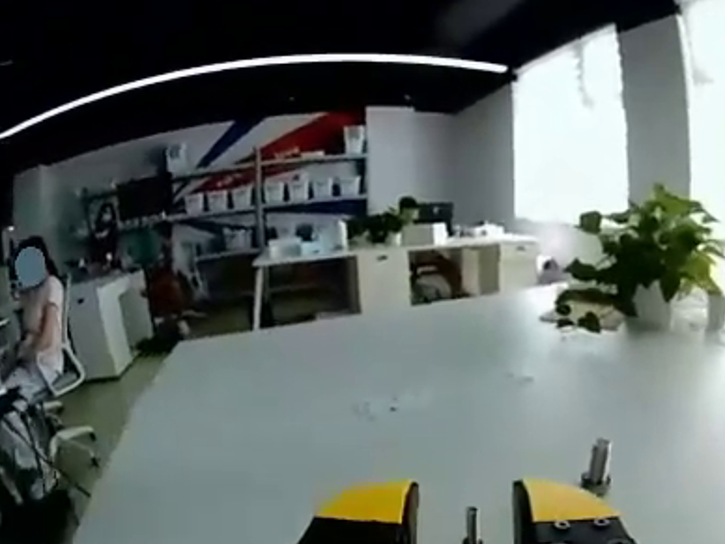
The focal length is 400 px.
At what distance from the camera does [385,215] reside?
11.769 feet

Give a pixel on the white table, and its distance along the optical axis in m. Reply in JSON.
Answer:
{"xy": [320, 412], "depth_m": 0.625}

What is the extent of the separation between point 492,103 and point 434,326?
4.377m

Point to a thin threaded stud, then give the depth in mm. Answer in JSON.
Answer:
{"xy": [473, 533], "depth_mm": 289}

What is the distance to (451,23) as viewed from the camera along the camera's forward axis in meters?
3.239

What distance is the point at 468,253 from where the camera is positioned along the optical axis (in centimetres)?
361.4

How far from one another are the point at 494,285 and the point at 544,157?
151.0 centimetres

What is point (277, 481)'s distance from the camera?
44.5 cm

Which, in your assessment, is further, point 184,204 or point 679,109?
point 184,204

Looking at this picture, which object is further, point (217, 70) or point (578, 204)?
point (217, 70)

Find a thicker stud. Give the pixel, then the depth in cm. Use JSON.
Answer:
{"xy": [597, 464], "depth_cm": 32.3}

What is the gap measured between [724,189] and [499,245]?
1979mm

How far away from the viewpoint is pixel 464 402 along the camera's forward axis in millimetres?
600

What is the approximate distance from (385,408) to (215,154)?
473.6 cm

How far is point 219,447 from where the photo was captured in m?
0.529

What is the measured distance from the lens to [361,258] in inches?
121.97

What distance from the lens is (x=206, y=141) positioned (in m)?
4.531

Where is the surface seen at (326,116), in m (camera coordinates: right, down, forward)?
(-0.549, -1.998, 4.859)

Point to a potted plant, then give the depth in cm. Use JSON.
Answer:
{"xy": [653, 253], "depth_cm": 73.0}

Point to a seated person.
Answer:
[36,320]

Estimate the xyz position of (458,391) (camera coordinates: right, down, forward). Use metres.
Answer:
(0.162, 0.206, 0.643)

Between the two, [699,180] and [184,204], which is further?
[184,204]
